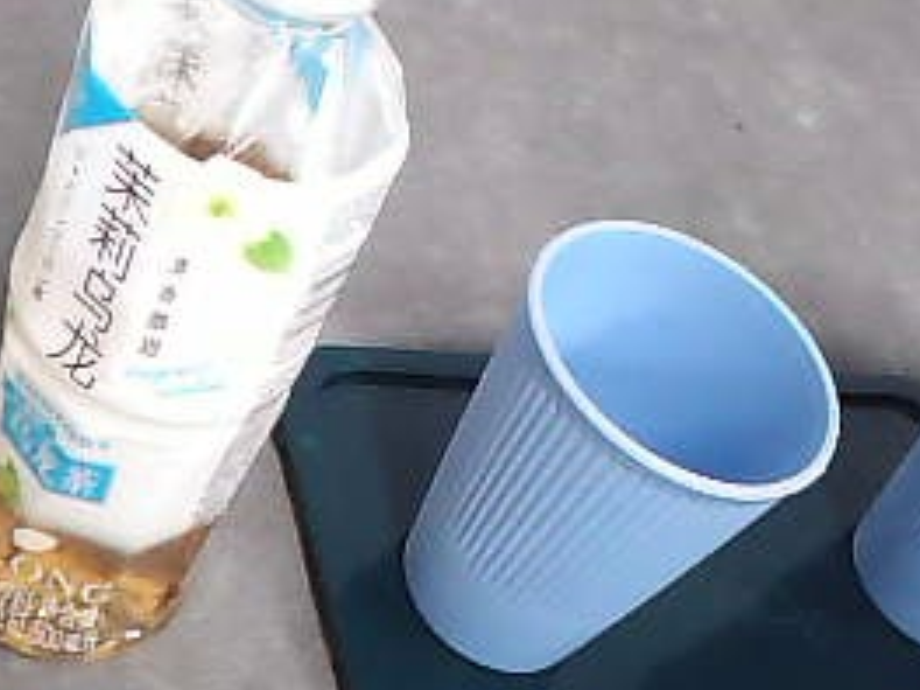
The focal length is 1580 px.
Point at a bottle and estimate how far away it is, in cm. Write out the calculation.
Location: (232, 124)
Opposite edges: (38, 195), (336, 287)
Span in pixels = √((336 - 38)² + (287 - 195)²) = 312 px
True span ≈ 5.8 cm
Distance from the camera = focal length · true span / span in pixels = 1580 · 5.8 / 312 = 29.4 cm
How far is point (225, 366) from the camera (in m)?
0.304
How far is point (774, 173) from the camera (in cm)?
63.4
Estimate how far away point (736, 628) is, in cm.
47.3
